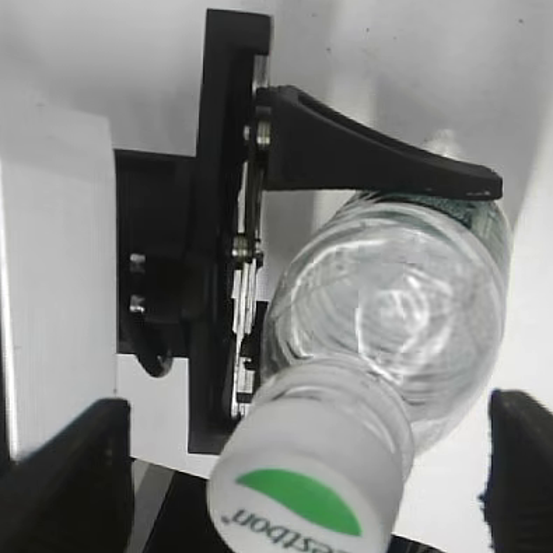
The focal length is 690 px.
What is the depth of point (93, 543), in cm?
10.1
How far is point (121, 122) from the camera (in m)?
0.294
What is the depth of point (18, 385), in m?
0.144
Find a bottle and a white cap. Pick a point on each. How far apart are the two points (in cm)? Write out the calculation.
Bottle: pixel (384, 324), depth ≈ 15.6 cm
White cap: pixel (305, 485), depth ≈ 11.4 cm
Difference in the image plane ≈ 3.1 cm
Depth difference = 15.6 − 11.4 = 4.2 cm
Distance = √(difference in the image plane² + depth difference²) = √(3.1² + 4.2²) = 5.2 cm
